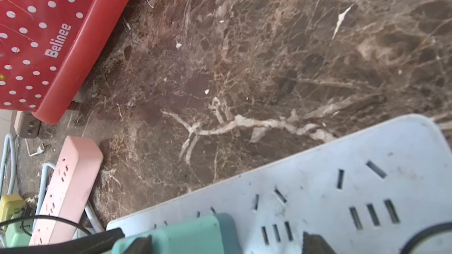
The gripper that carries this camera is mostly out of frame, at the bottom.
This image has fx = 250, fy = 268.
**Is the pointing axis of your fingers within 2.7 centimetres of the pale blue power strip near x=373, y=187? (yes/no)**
no

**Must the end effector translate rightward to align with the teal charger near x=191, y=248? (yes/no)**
no

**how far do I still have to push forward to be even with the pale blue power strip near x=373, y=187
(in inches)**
0.9 inches

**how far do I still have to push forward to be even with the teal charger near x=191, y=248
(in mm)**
8 millimetres

